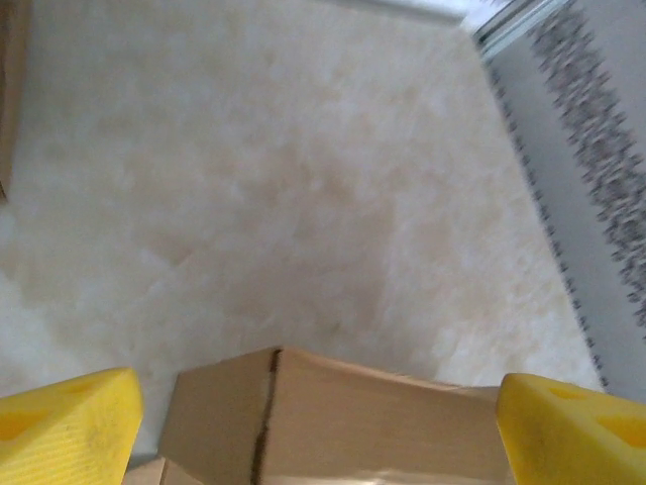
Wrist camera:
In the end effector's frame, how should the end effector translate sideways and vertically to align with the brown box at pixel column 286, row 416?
0.012 metres to the left, then 0.047 metres down
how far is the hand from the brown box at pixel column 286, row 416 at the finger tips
0.058 metres
